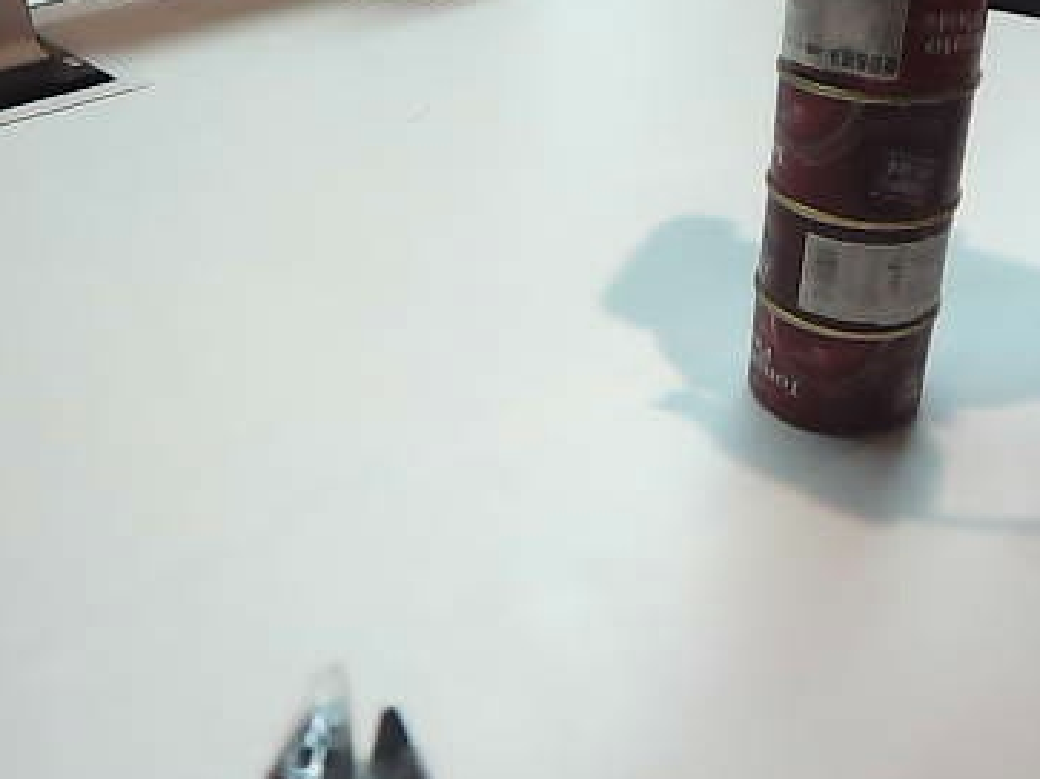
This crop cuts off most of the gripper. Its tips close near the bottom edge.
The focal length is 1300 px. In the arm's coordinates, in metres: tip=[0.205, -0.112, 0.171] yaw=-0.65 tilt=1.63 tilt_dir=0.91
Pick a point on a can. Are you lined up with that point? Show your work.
Can: pixel (875, 15)
Where the gripper would land if lowered straight down: below the picture
Offset right in the picture ≈ 0.106 m
Offset up in the picture ≈ 0.250 m
Picture right, in the arm's axes = (cos(yaw), sin(yaw)) = (cos(-0.65), sin(-0.65)) = (0.796, -0.605)
Picture up, in the arm's axes = (-sin(yaw), cos(yaw)) = (0.605, 0.796)
Move = offset right × picture right + offset up × picture up = 0.106 × (0.796, -0.605) + 0.250 × (0.605, 0.796) = (0.236, 0.135) m
Goal = tip + move = (0.205, -0.112) + (0.236, 0.135) = (0.441, 0.023) m
Length of the move = √(0.236² + 0.135²) = 0.272 m
Lined up (within 0.02 m)? 0.272 ≥ 0.02, so no
